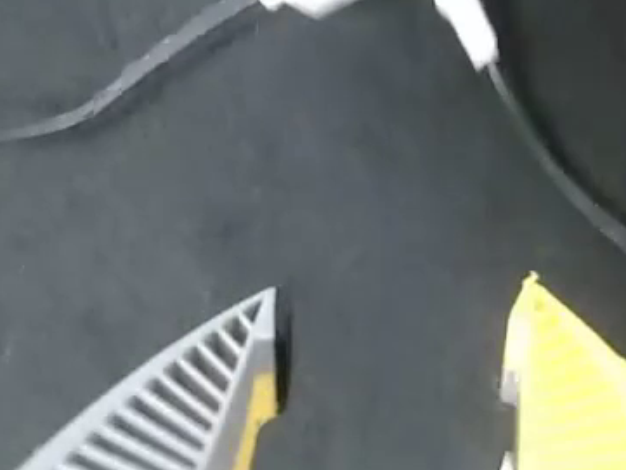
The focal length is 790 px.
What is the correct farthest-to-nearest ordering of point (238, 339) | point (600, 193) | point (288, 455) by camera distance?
point (288, 455)
point (600, 193)
point (238, 339)

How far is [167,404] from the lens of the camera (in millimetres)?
100

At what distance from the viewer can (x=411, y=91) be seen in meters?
0.23

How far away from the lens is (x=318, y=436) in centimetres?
23.6

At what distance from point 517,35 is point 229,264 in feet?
0.35

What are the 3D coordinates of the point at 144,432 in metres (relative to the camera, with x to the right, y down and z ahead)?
(-0.020, 0.023, 0.096)

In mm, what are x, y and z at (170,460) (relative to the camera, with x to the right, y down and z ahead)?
(-16, 26, 92)

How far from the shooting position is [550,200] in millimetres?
217

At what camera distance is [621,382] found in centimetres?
10.2

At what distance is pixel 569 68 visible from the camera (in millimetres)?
215

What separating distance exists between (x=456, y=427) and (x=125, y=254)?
0.11 m

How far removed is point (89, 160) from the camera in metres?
0.25

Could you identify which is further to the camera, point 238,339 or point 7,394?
point 7,394

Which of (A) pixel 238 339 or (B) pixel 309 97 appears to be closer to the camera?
(A) pixel 238 339

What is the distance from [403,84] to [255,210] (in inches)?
2.28

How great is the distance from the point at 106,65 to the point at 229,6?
0.04 meters

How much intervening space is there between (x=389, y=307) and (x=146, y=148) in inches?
3.55

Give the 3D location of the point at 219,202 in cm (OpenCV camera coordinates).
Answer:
(-2.9, -1.0, 24.1)

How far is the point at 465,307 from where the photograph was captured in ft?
0.74

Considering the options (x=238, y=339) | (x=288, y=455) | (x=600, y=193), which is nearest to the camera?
(x=238, y=339)

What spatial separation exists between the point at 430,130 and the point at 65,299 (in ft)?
0.42

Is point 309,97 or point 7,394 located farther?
point 7,394

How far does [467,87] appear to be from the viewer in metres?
0.22
